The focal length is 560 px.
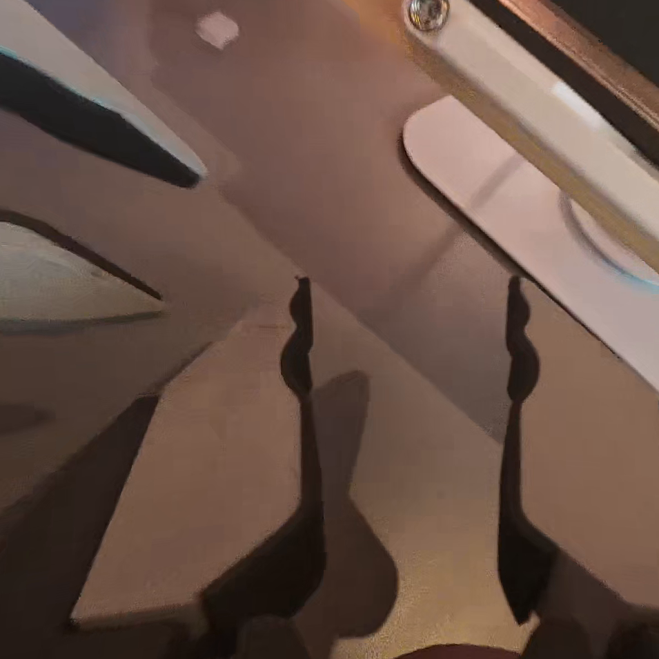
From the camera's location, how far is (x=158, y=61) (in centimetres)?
24.7

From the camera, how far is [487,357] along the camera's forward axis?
0.212 metres

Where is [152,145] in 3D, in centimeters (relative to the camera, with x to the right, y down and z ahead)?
(-3.3, -3.6, 11.6)

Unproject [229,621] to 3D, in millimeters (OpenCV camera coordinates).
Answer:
(-11, 34, 67)

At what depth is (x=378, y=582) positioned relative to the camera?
16.1 centimetres

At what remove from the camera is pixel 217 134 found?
23.5cm

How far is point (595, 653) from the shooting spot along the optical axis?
2.44 inches

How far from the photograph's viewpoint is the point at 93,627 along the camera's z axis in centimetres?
6.5

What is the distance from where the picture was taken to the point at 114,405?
17.1 cm

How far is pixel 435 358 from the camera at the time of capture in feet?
0.674

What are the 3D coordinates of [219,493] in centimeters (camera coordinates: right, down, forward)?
(-1.4, 2.2, 7.9)

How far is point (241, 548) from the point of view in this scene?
0.231ft
